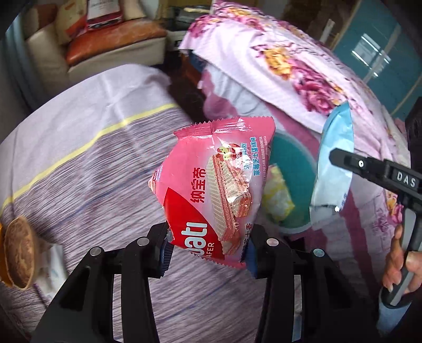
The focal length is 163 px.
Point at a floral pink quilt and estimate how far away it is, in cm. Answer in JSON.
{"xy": [290, 66], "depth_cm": 32.2}
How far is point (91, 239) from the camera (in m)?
0.141
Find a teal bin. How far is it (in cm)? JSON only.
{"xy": [293, 158], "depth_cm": 37.8}
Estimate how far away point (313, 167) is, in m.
0.334
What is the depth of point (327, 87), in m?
0.307
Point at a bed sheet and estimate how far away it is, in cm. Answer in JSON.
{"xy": [91, 171], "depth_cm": 17.4}
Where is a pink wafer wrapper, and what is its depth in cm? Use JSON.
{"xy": [213, 182], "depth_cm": 8.9}
